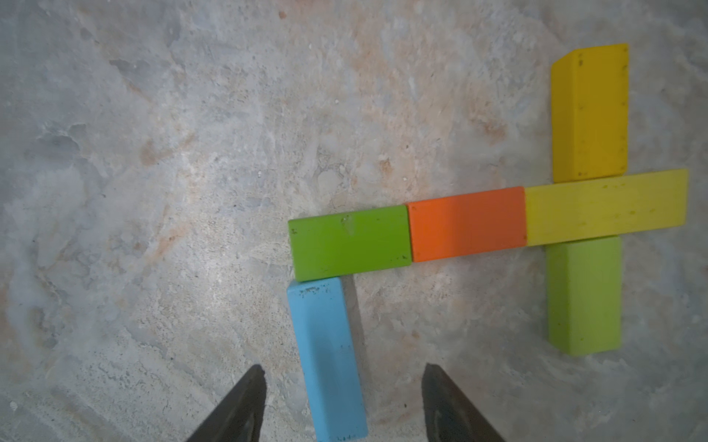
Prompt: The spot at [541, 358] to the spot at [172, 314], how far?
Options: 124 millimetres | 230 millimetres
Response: 230 millimetres

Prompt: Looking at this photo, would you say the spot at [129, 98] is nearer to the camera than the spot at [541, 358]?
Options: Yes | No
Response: Yes

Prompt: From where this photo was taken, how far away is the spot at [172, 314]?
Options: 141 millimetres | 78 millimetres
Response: 141 millimetres

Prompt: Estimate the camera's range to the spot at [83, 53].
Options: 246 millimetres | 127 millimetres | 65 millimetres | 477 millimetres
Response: 127 millimetres

